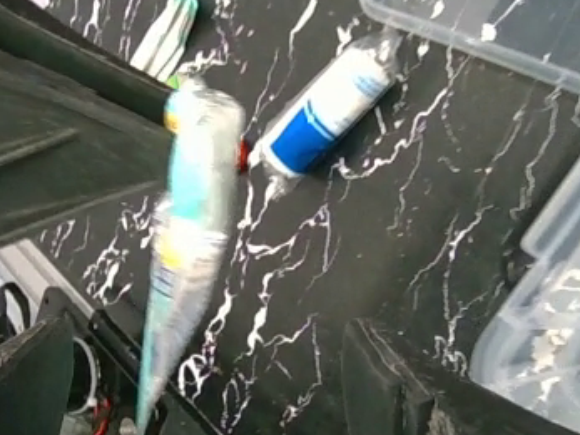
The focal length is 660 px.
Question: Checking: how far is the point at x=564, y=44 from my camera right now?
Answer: Around 32.4 centimetres

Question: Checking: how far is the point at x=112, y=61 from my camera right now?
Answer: Around 19.3 centimetres

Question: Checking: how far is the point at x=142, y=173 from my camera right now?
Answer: Around 18.5 centimetres

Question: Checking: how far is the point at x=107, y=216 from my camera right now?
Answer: Around 55.9 centimetres

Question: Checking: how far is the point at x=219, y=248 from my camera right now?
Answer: Around 15.6 centimetres

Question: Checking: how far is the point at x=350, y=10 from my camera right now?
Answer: Around 40.8 centimetres

